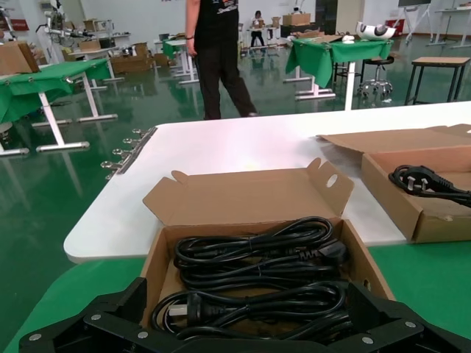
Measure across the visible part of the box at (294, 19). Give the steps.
True size ≈ 41.0 cm
Opposite edges: (282, 20), (309, 18)
Size in pixels = √((309 - 282)² + (20 - 18)²) = 27 px
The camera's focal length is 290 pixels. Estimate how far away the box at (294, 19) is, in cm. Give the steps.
Distance = focal length · true size / size in pixels = 290 · 41.0 / 27 = 440.4 cm
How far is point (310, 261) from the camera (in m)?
0.326
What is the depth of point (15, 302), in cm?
124.2
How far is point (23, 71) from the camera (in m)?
2.552
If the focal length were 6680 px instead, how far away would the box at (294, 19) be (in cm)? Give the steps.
Distance = focal length · true size / size in pixels = 6680 · 41.0 / 27 = 10143.7 cm
